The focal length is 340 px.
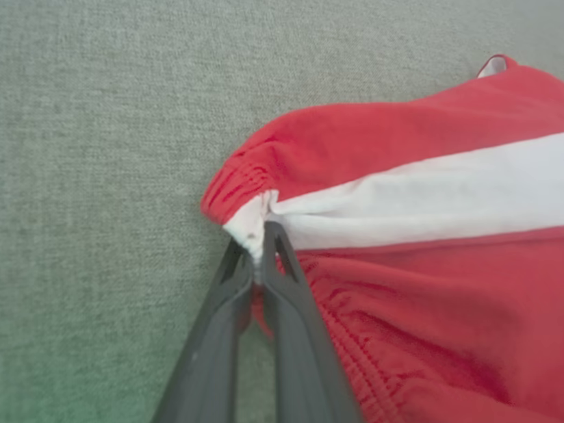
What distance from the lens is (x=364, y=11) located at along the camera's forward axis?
0.20m

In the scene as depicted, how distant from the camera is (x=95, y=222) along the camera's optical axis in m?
0.10

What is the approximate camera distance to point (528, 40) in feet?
0.95

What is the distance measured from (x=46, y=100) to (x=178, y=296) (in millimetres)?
78

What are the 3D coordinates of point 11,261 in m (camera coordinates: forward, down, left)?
(0.084, 0.014, 0.074)

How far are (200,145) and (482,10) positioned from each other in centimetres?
28.3

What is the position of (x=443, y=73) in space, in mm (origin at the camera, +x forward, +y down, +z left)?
(208, -82, -96)

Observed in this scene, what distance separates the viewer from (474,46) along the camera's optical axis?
0.792 feet

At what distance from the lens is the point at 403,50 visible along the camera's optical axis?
20.1cm

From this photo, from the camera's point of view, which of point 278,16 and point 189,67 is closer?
point 189,67

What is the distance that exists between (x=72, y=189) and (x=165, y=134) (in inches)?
1.45

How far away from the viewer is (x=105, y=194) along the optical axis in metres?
0.10

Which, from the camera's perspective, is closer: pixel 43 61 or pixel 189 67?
pixel 43 61

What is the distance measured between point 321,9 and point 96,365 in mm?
196

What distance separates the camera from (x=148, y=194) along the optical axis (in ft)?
0.35

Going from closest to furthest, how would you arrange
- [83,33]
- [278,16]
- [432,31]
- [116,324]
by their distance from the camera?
[116,324]
[83,33]
[278,16]
[432,31]

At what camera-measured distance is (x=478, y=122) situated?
157 mm

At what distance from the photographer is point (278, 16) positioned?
0.549ft

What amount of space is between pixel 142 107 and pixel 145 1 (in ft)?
0.18

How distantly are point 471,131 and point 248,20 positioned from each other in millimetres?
114

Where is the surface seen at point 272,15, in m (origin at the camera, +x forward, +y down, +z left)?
(0.166, -0.097, 0.005)

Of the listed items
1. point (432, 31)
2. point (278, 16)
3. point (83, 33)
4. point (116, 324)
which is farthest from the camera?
point (432, 31)

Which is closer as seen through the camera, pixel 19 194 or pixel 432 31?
pixel 19 194
